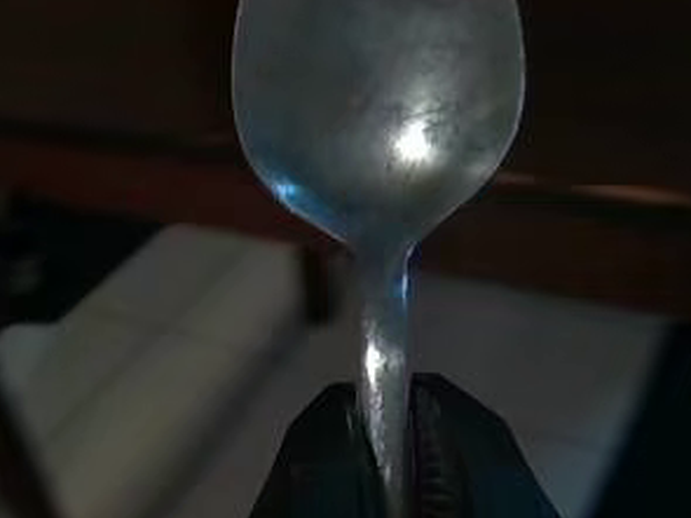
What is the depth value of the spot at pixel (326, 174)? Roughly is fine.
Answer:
Maybe 0.12 meters.
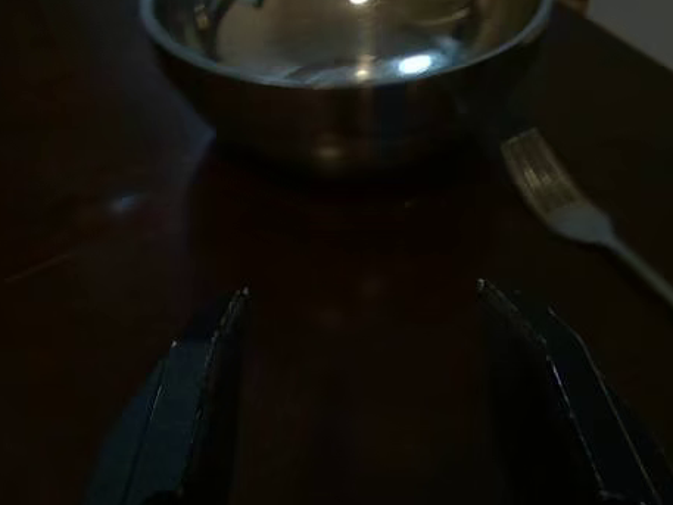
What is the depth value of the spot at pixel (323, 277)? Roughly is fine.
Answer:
Maybe 0.23 meters.
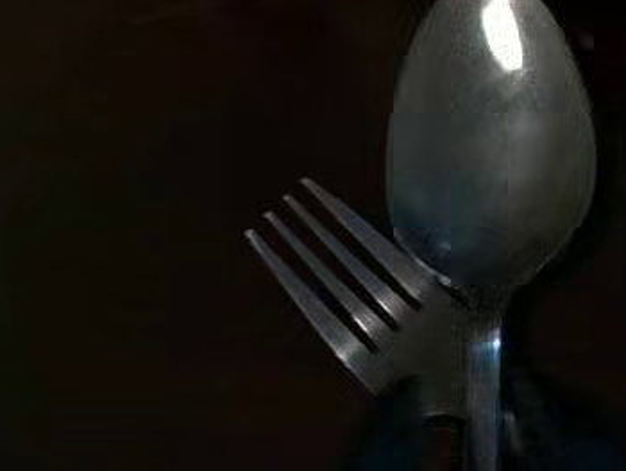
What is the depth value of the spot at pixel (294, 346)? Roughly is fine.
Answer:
Maybe 0.12 meters.
